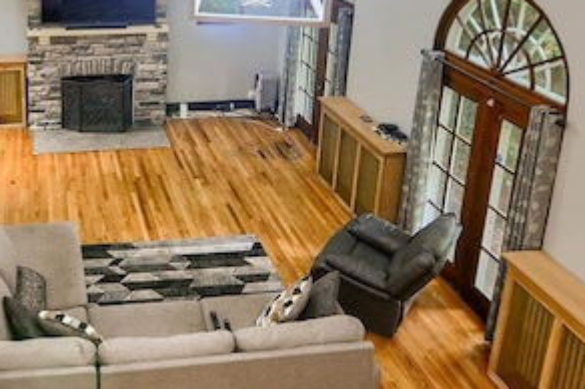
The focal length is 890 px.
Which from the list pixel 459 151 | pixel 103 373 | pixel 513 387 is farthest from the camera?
pixel 459 151

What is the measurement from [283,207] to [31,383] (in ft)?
15.9

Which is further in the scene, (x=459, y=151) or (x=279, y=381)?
(x=459, y=151)

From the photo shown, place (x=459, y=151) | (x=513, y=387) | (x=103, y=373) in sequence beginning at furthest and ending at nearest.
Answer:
(x=459, y=151)
(x=513, y=387)
(x=103, y=373)

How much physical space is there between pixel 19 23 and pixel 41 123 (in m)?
1.30

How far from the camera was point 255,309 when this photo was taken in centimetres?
637

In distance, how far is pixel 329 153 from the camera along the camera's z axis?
1001 cm

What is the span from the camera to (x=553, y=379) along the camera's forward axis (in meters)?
5.79

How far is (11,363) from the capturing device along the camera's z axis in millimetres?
4879

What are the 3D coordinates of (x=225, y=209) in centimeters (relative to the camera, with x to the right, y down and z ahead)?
(-71, 16, 928)

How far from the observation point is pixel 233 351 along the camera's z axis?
207 inches

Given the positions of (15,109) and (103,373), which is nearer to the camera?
(103,373)

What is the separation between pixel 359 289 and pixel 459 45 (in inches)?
91.9

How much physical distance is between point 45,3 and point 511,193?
273 inches

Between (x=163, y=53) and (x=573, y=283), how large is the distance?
7.27 metres

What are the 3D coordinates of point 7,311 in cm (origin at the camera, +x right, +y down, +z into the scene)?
(-175, 72, 534)

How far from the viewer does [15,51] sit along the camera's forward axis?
11488 mm

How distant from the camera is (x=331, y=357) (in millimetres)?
5348

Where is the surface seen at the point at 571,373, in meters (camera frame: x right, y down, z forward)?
(1.74, 1.12, 5.61)

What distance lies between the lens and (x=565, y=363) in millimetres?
5677

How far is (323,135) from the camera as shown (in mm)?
10160

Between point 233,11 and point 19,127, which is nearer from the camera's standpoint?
point 233,11

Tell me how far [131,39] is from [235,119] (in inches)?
71.6
